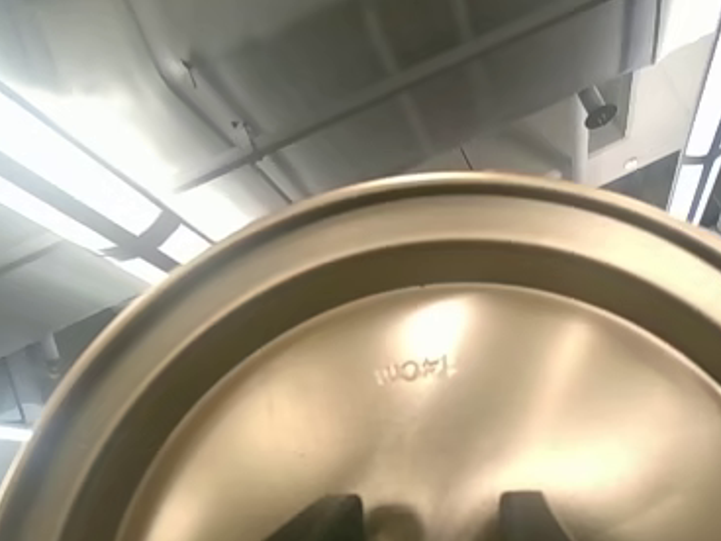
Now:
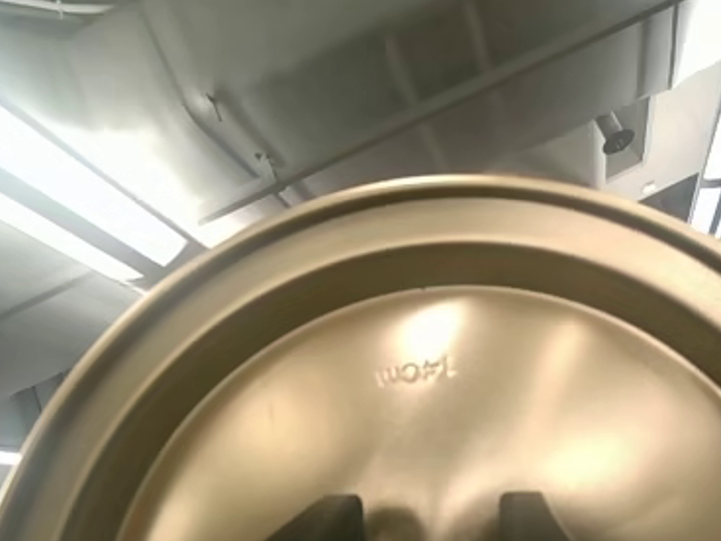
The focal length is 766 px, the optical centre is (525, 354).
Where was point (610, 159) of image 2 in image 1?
[592, 134]
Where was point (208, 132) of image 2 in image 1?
[183, 98]
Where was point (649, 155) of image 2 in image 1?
[631, 131]
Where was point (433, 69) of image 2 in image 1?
[414, 38]
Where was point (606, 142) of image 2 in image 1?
[588, 116]
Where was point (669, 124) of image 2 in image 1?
[651, 100]
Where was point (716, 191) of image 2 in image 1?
[697, 167]
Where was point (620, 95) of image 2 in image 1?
[603, 68]
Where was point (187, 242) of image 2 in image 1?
[161, 211]
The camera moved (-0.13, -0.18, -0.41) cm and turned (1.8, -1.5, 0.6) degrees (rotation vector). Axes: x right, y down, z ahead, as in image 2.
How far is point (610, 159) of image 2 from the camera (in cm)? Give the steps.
Same point in image 1: (592, 134)
Lens distortion: small
Corrected for the turn = (592, 134) rotated by (-1.8, 1.5, -0.6) degrees = (609, 159)
Parallax in x = 609 - 610 = -1 px, too small to triangulate
Depth ~ 309.9 cm
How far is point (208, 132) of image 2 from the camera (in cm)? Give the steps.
Same point in image 1: (183, 98)
Lens distortion: small
Corrected for the turn = (183, 98) rotated by (-1.8, 1.5, -0.6) degrees = (208, 131)
Parallax in y = 131 - 132 = -1 px, too small to triangulate
Depth ~ 189.5 cm
